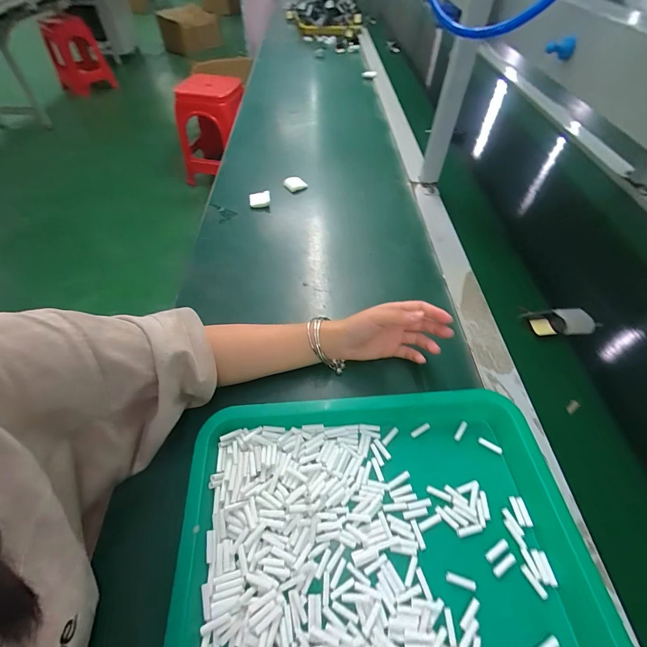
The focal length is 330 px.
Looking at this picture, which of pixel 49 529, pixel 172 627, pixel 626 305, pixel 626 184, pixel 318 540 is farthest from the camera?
pixel 626 305

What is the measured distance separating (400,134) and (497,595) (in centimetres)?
149.6

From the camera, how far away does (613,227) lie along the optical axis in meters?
0.779

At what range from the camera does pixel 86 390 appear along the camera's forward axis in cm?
24.7

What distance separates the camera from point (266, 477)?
0.321m

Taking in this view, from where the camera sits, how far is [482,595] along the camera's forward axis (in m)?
0.275

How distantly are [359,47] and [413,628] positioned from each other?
1.587 m

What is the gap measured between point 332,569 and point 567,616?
187 millimetres

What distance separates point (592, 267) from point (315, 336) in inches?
32.89

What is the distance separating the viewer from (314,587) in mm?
276

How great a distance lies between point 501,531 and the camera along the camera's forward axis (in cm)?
30.3

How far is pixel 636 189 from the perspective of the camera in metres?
0.666

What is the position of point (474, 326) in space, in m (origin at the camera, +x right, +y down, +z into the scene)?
(0.207, 0.003, 0.454)

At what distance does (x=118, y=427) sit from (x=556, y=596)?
15.46 inches

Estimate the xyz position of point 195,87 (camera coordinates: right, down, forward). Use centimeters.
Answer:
(-62.6, -114.9, 158.2)

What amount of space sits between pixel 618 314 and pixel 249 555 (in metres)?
0.945

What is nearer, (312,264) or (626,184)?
(312,264)

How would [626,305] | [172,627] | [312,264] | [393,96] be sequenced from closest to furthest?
[172,627] → [312,264] → [626,305] → [393,96]

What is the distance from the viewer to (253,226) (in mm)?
568

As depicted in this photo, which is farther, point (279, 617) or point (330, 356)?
point (330, 356)

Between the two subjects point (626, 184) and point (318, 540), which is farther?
point (626, 184)

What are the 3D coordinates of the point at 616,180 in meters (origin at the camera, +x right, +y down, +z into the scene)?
(0.635, -0.312, 0.712)

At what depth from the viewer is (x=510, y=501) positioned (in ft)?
1.042
